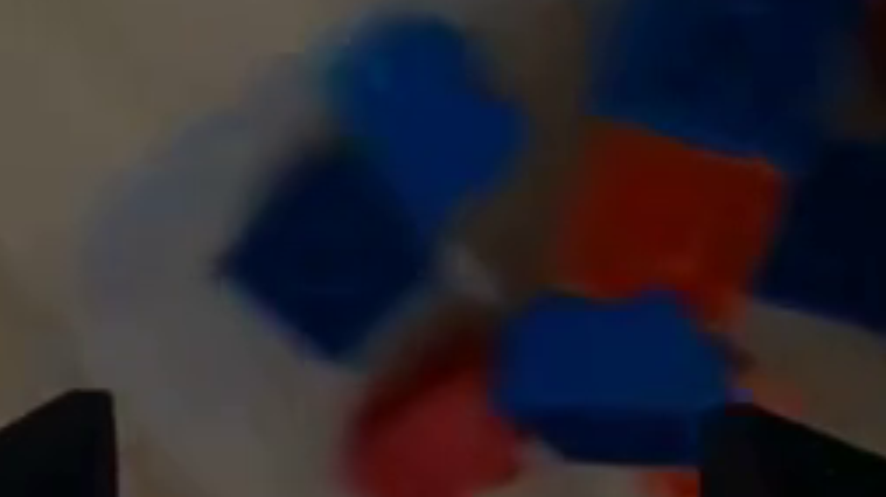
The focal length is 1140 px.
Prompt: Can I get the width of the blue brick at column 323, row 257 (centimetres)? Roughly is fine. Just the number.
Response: 3

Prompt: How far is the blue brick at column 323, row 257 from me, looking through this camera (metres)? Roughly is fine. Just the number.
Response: 0.21

